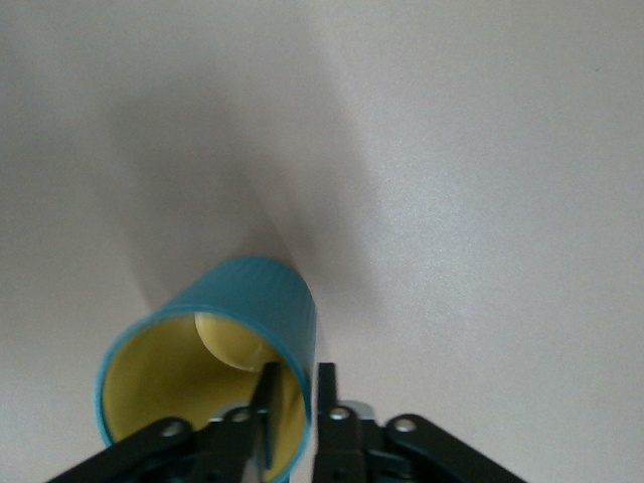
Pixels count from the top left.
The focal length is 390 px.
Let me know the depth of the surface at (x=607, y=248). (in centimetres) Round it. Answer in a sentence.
Relative to the camera, the surface at (x=607, y=248) sits at a depth of 22 centimetres.

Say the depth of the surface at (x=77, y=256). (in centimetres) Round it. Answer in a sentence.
From where the picture was taken, the surface at (x=77, y=256) is about 23 centimetres away.

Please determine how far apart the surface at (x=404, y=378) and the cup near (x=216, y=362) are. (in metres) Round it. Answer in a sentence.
Measured in 3D, the distance from the surface at (x=404, y=378) to the cup near (x=216, y=362) is 0.11 metres.

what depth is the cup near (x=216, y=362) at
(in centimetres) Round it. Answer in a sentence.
The cup near (x=216, y=362) is at a depth of 22 centimetres.

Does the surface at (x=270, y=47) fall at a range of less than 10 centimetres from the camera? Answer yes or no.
No

